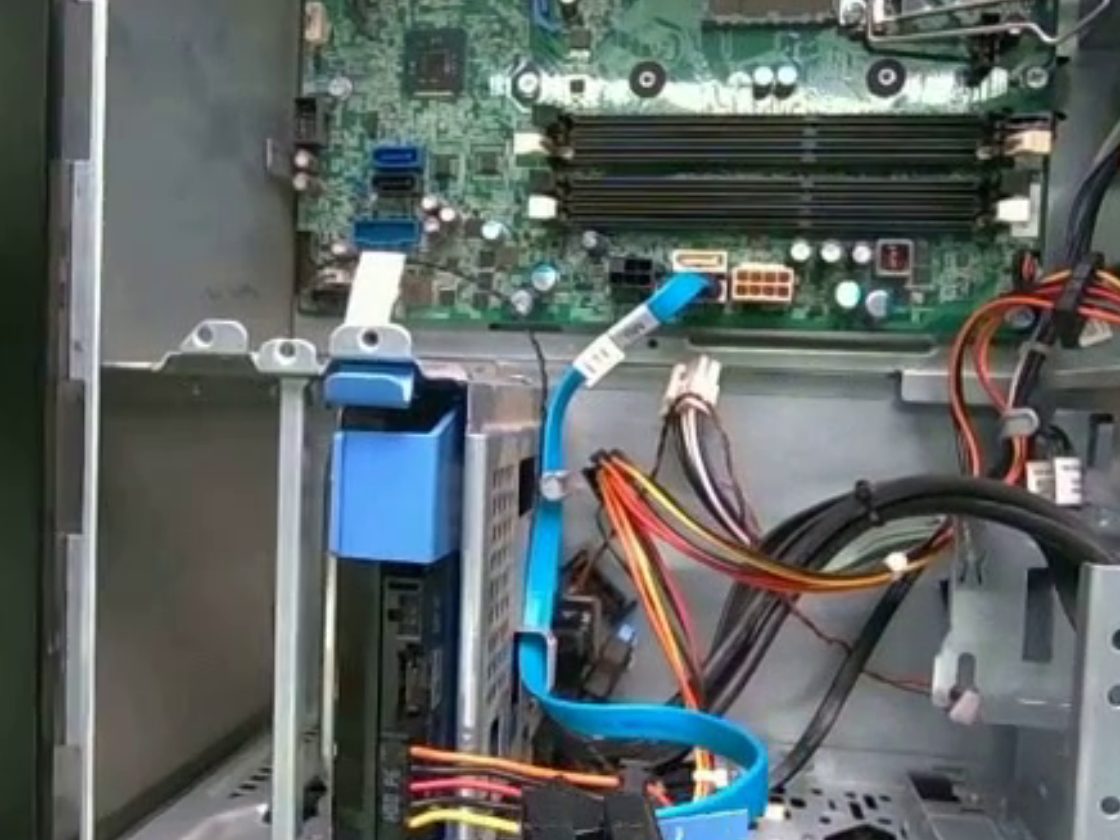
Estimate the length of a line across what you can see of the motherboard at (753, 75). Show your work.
Physical size ≈ 24.4 cm
Edges: (304, 75), (1054, 75)
Size in pixels = 1054 - 304 = 750 px
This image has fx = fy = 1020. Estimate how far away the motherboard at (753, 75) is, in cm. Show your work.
Depth = focal length × physical size / size in pixels = 1020 × 24.4 / 750 = 33.2 cm
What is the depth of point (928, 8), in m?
0.307
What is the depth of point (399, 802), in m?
0.209
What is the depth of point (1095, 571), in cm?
18.0
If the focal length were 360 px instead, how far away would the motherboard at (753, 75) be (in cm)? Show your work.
Depth = focal length × physical size / size in pixels = 360 × 24.4 / 750 = 11.7 cm
